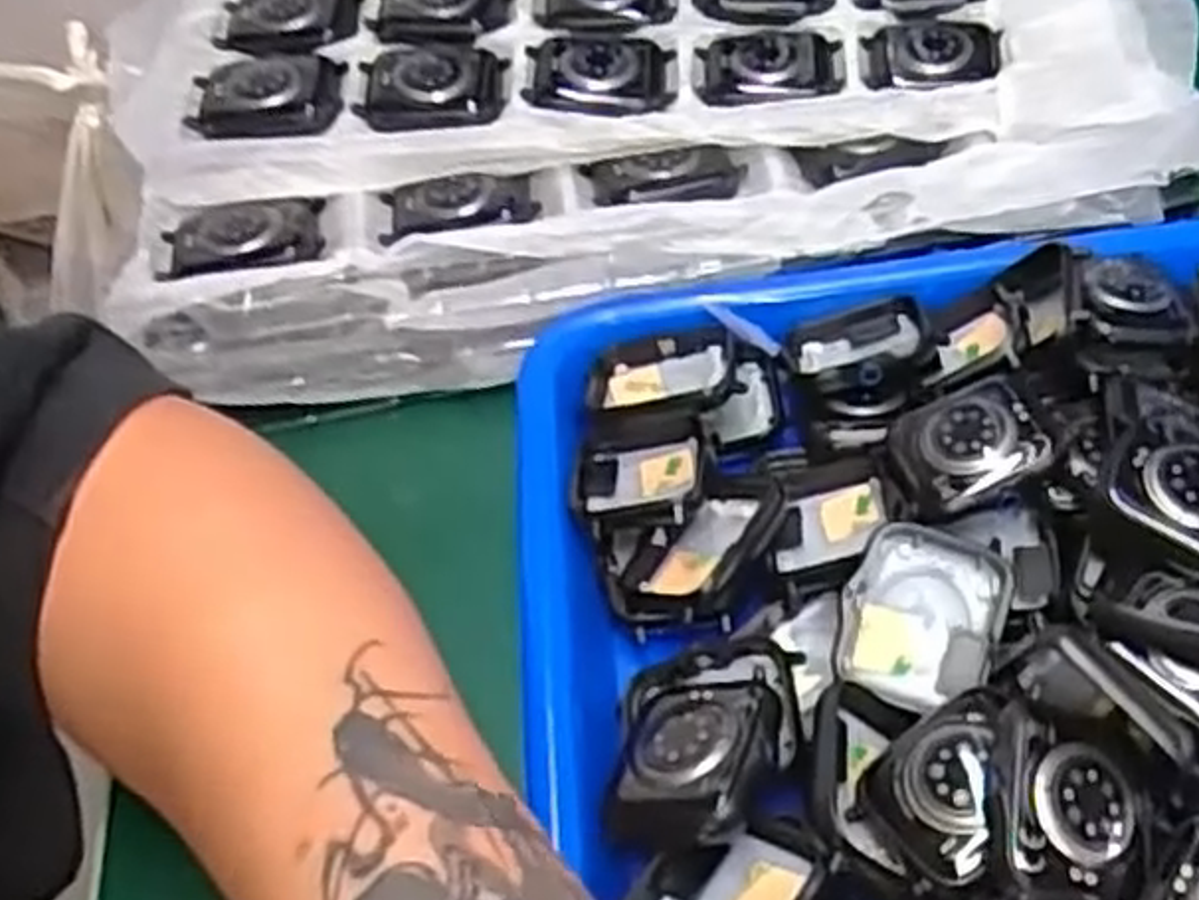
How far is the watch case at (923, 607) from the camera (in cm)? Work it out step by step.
Edge pixels: (949, 534), (888, 705)
Real size: about 4.4 cm
Size in the image = sqrt((949 - 888)^2 + (705 - 534)^2) = 182 px
Focal length: about 1310 px
Distance = focal length * real size / size in the image = 1310 * 4.4 / 182 = 31.7 cm
